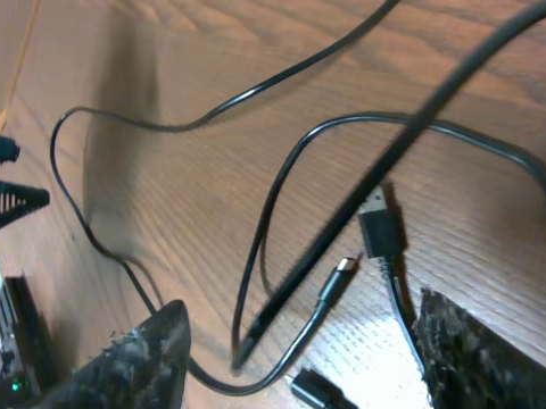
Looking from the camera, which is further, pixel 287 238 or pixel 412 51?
pixel 287 238

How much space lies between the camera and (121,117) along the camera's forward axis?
0.388 meters

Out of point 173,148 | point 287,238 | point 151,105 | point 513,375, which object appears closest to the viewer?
point 513,375

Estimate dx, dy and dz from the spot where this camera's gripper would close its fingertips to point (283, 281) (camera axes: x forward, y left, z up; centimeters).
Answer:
(11.5, -0.1, -0.9)

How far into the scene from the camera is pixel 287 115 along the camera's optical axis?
225 mm

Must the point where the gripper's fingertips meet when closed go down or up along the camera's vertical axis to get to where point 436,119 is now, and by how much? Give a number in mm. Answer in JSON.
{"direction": "up", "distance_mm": 73}

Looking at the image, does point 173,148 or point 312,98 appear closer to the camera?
point 312,98

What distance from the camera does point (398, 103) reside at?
0.576ft

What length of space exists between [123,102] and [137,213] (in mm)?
129

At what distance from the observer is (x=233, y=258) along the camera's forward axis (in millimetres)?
241

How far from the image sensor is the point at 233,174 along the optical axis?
25.3 cm

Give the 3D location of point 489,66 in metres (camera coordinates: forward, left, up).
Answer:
(0.149, -0.091, 0.058)

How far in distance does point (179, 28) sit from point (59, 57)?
0.339 meters

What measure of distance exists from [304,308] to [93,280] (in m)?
0.268

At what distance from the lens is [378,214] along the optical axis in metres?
0.167

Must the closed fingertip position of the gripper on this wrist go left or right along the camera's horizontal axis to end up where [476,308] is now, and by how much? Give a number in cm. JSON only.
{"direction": "right", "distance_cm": 7.5}

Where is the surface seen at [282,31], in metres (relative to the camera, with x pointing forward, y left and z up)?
(0.238, -0.006, 0.113)

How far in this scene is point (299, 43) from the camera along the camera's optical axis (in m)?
0.226

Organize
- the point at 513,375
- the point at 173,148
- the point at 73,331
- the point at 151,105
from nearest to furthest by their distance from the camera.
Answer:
the point at 513,375 → the point at 173,148 → the point at 151,105 → the point at 73,331

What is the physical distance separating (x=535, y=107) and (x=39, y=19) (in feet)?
2.670

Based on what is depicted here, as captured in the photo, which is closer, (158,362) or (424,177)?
(158,362)

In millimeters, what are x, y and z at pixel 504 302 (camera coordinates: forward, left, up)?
(135, -88, -38)

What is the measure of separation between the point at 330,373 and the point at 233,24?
244 millimetres

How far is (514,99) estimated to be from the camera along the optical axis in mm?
141

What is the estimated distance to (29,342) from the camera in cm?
43.7

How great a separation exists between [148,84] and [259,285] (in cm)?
23.8

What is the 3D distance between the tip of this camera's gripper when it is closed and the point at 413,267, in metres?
0.087
